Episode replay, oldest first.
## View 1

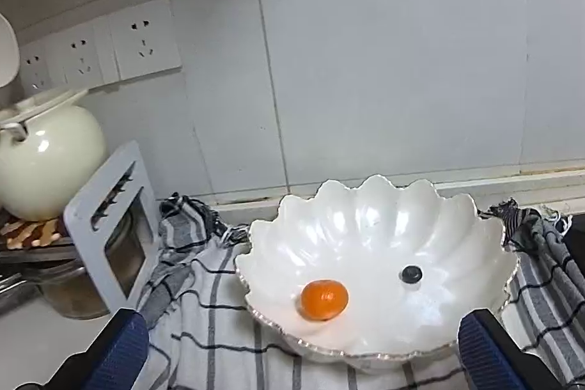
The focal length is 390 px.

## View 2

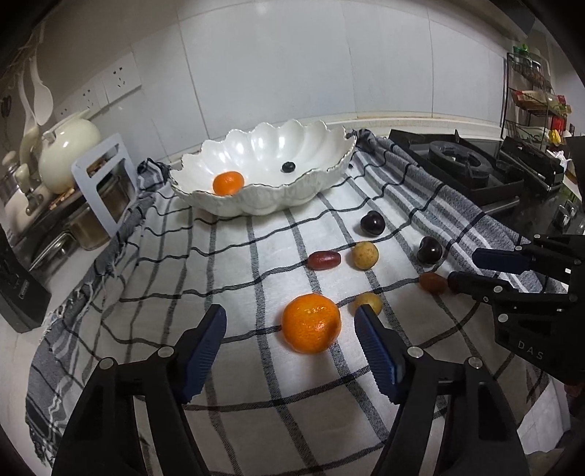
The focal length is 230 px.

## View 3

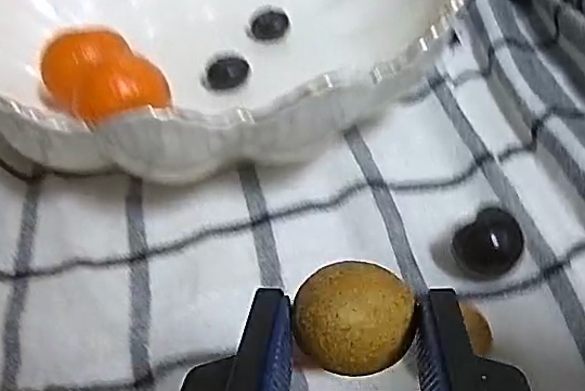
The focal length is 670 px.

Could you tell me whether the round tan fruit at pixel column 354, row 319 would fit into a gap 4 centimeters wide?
Yes.

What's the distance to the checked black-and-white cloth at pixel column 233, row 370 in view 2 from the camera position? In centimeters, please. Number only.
15.5

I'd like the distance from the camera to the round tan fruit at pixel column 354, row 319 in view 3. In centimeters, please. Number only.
10.9

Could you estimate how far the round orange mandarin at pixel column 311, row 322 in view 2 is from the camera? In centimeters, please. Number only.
14.5

